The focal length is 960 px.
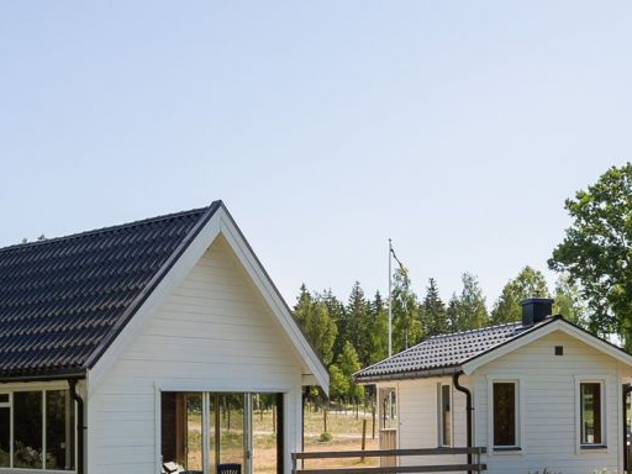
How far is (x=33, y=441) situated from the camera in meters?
15.3

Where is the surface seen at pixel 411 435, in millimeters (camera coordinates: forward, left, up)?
(25956, -2611, -5451)

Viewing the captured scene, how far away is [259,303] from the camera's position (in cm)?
1807

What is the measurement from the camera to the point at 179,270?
16080 mm

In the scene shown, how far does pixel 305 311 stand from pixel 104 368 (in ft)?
204

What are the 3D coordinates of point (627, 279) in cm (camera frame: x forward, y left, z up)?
(4325, -1374, -200)

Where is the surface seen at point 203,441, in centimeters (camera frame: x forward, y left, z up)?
(1676, 202, -366)

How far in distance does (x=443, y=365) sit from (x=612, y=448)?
489 cm

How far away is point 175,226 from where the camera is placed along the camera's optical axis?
17.2 metres

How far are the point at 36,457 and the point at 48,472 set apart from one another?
1.44 feet

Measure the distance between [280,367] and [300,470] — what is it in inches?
80.8

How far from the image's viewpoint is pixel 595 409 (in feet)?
78.6

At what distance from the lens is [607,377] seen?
23.9 meters

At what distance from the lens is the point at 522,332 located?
74.6 feet

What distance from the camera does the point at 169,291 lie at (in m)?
16.0

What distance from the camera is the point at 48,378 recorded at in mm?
14520
